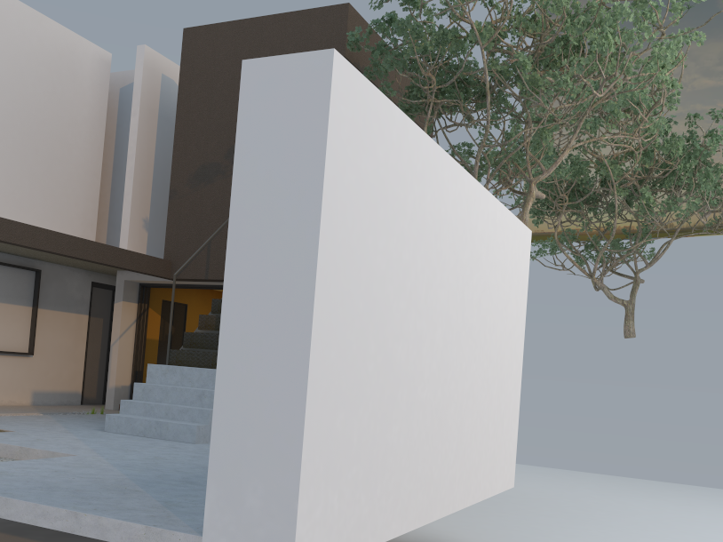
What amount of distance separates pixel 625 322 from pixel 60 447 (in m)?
11.5

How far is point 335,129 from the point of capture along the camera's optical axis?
3.62 meters

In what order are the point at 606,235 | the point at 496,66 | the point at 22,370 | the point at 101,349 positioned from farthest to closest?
the point at 606,235 → the point at 101,349 → the point at 22,370 → the point at 496,66

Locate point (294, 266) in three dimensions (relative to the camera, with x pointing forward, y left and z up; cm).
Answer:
(352, 30, 2)

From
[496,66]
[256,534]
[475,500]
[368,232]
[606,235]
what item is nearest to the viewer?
[256,534]

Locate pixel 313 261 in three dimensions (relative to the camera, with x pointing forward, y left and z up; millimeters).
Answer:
(3481, 215, 40)

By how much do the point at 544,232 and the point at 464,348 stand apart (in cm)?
1681

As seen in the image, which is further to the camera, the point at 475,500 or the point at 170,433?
the point at 170,433

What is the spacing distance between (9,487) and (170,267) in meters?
7.28

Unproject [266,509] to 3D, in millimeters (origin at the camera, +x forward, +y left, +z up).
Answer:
(3394, 423, -1058)

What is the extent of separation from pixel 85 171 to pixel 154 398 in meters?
5.71

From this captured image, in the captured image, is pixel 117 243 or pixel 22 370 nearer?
pixel 22 370

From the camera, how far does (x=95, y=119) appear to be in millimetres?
12784

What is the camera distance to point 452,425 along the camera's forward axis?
210 inches

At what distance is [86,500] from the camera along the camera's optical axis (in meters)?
4.13

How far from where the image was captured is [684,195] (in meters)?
14.6

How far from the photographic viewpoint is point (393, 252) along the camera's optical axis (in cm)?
428

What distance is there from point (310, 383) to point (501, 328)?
335 centimetres

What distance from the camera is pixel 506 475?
682cm

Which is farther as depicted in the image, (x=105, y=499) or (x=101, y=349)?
(x=101, y=349)

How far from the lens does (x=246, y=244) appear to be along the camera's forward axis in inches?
143

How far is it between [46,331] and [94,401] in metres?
1.63

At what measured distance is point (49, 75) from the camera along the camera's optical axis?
11.9m
